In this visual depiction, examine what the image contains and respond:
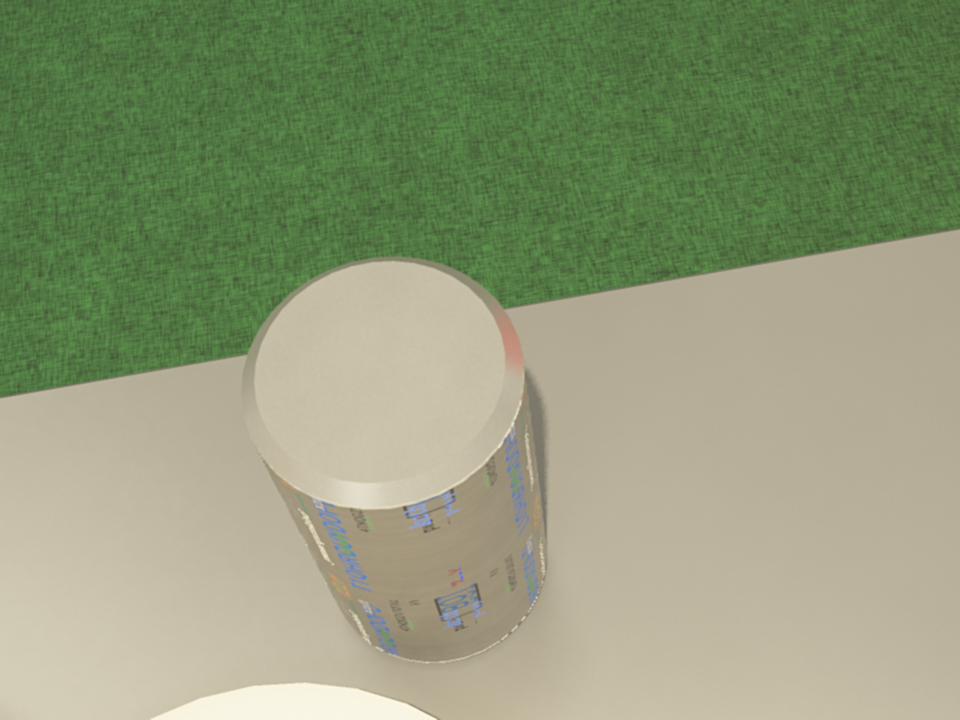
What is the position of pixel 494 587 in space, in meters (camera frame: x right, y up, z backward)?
(0.004, -0.060, -0.375)

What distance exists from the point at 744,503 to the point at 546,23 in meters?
1.044

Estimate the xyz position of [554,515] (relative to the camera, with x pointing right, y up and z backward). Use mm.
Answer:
(23, -48, -433)

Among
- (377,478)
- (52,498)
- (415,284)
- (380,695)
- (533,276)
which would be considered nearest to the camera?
(377,478)

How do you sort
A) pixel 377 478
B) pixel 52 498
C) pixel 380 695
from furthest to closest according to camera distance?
pixel 52 498 > pixel 380 695 > pixel 377 478

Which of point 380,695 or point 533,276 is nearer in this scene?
point 380,695

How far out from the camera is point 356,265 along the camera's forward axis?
337mm

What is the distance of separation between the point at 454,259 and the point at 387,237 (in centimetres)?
6.8

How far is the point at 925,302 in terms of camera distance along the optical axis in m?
0.458

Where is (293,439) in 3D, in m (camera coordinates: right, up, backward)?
(-0.042, -0.018, -0.316)

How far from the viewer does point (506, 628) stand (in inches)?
15.99

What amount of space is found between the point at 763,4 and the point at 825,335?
1.009 meters

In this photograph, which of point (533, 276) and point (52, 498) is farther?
point (533, 276)

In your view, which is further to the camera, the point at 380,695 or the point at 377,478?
the point at 380,695

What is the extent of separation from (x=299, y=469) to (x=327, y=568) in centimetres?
6.1

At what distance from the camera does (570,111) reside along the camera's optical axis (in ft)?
4.416

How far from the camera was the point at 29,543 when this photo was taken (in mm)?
444

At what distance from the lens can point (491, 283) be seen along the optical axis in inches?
49.57

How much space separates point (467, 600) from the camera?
0.371 m

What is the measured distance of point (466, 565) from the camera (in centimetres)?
35.2

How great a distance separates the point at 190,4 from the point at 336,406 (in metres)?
1.228

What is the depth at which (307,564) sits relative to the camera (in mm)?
432

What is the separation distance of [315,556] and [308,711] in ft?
0.182
